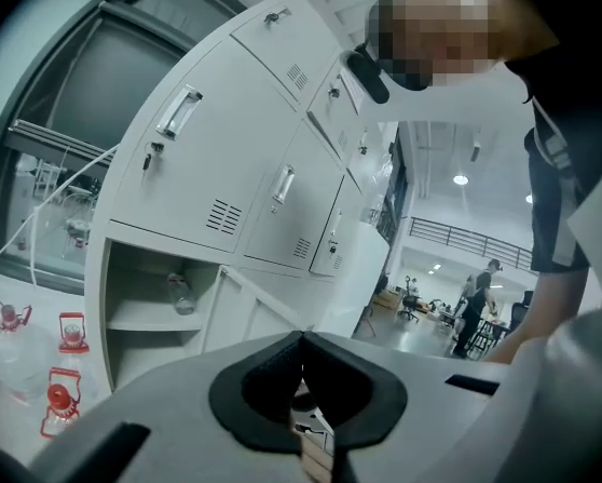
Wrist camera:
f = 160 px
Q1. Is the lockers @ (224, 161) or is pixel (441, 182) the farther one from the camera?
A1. Farther: pixel (441, 182)

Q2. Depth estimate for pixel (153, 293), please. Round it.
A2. Depth: 40 cm.

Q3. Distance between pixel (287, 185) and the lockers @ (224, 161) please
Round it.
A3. I get 19 cm.

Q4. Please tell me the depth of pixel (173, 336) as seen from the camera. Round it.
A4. Estimated at 48 cm.

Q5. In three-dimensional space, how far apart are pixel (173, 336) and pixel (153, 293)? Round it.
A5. About 23 cm, straight-line.

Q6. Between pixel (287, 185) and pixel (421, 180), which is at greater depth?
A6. Pixel (421, 180) is deeper.

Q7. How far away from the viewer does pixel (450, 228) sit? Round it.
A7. The depth is 472 cm.

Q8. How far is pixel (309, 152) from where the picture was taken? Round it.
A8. Depth: 48 cm.

